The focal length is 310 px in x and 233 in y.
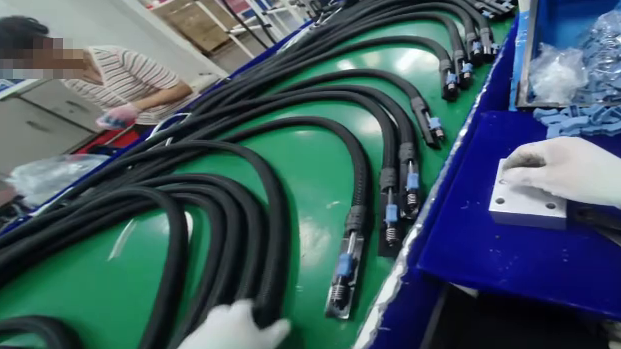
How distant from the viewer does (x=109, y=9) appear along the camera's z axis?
2.32 meters

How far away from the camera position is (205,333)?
1.498ft

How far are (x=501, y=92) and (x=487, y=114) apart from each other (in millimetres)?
166

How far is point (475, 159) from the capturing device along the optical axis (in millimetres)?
465

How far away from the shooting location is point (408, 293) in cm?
41.5

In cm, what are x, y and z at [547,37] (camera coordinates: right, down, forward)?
(48.4, -38.7, 52.1)

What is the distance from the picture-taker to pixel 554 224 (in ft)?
1.03

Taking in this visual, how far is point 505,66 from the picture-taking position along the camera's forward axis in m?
0.64

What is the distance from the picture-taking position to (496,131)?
0.48m

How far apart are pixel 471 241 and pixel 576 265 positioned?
12.5 centimetres

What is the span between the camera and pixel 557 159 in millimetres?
255

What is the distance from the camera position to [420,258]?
413 mm

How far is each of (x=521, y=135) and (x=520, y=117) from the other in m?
0.05

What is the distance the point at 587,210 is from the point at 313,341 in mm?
432

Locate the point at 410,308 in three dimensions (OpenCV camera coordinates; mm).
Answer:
(130, 234, 416)

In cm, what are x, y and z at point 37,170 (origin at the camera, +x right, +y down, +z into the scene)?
(-96.0, -3.6, 160.6)

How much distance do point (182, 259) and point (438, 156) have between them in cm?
57.9
